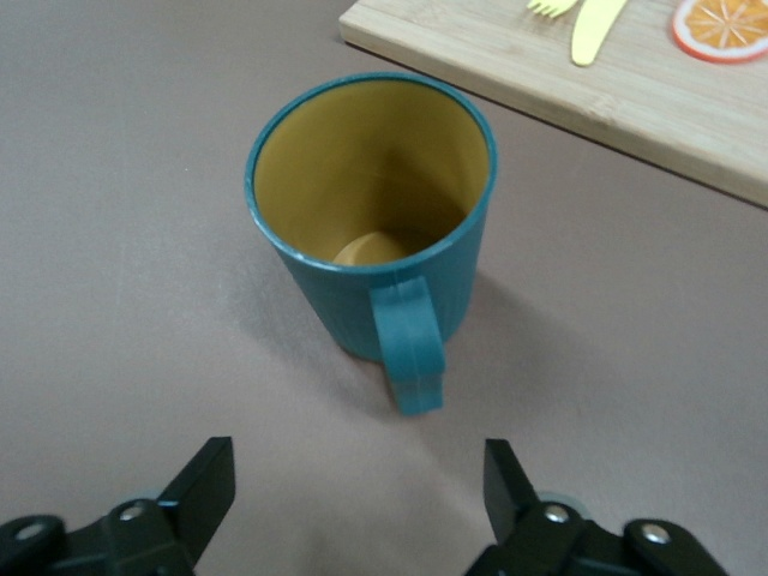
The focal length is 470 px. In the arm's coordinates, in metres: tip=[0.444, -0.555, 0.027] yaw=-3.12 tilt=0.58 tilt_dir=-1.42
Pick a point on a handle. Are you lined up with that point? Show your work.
Handle: pixel (403, 312)
Spot straight below the gripper: (372, 480)
Gap right in the picture ≈ 0.021 m
Gap up in the picture ≈ 0.037 m
Picture right, in the arm's axes = (cos(yaw), sin(yaw)) = (cos(-3.12), sin(-3.12)) = (-1.000, -0.022)
Picture up, in the arm's axes = (-sin(yaw), cos(yaw)) = (0.022, -1.000)
Move = gap right · picture right + gap up · picture up = 0.021 · (-1.000, -0.022) + 0.037 · (0.022, -1.000) = (-0.020, -0.037) m
New position = tip + move = (0.444, -0.555) + (-0.020, -0.037) = (0.424, -0.592) m
Distance to move = √((-0.020)² + (-0.037)²) = 0.042 m
Lined up (within 0.02 m)? 0.042 ≥ 0.02, so no
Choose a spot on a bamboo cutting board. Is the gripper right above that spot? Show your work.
Bamboo cutting board: pixel (676, 111)
Spot straight below the gripper: (372, 480)
Gap right in the picture ≈ 0.170 m
Gap up in the picture ≈ 0.179 m
Picture right, in the arm's axes = (cos(yaw), sin(yaw)) = (cos(-3.12), sin(-3.12)) = (-1.000, -0.022)
Picture up, in the arm's axes = (-sin(yaw), cos(yaw)) = (0.022, -1.000)
Move = gap right · picture right + gap up · picture up = 0.170 · (-1.000, -0.022) + 0.179 · (0.022, -1.000) = (-0.166, -0.183) m
New position = tip + move = (0.444, -0.555) + (-0.166, -0.183) = (0.278, -0.738) m
Distance to move = √((-0.166)² + (-0.183)²) = 0.247 m
Lined up (within 0.02 m)? 0.247 ≥ 0.02, so no
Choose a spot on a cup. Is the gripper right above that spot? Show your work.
Cup: pixel (372, 173)
Spot straight below the gripper: (372, 480)
Gap right in the picture ≈ 0.008 m
Gap up in the picture ≈ 0.123 m
Picture right, in the arm's axes = (cos(yaw), sin(yaw)) = (cos(-3.12), sin(-3.12)) = (-1.000, -0.022)
Picture up, in the arm's axes = (-sin(yaw), cos(yaw)) = (0.022, -1.000)
Move = gap right · picture right + gap up · picture up = 0.008 · (-1.000, -0.022) + 0.123 · (0.022, -1.000) = (-0.005, -0.123) m
New position = tip + move = (0.444, -0.555) + (-0.005, -0.123) = (0.439, -0.678) m
Distance to move = √((-0.005)² + (-0.123)²) = 0.123 m
Lined up (within 0.02 m)? 0.123 ≥ 0.02, so no
